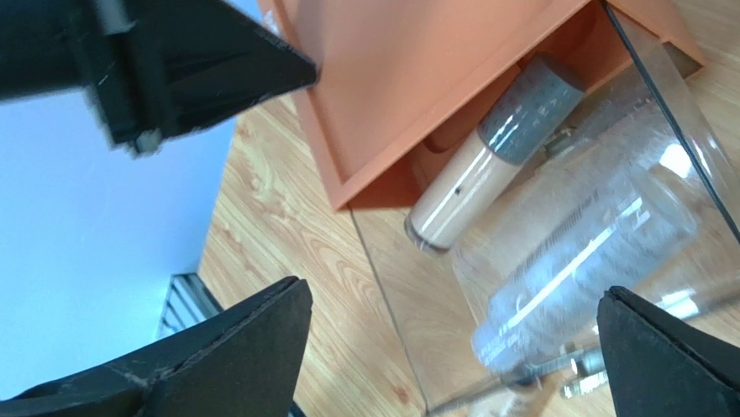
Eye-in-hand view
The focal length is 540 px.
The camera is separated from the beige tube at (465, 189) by two hundred sixty-three millimetres.
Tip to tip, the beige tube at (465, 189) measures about one hundred twelve millimetres.
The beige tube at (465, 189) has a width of twenty-nine millimetres.
